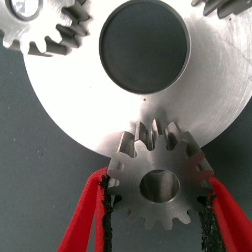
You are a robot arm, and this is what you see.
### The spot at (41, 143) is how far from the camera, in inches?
Somewhere near 5.4in.

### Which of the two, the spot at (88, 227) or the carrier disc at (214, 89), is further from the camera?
The carrier disc at (214, 89), I'd say.

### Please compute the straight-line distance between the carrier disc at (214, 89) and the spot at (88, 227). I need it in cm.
Approximately 9.4cm.

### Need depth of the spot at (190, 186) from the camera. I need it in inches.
Roughly 3.1in from the viewpoint.

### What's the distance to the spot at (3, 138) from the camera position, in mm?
Maybe 137mm.

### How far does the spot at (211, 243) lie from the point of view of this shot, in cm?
Around 7.4cm.

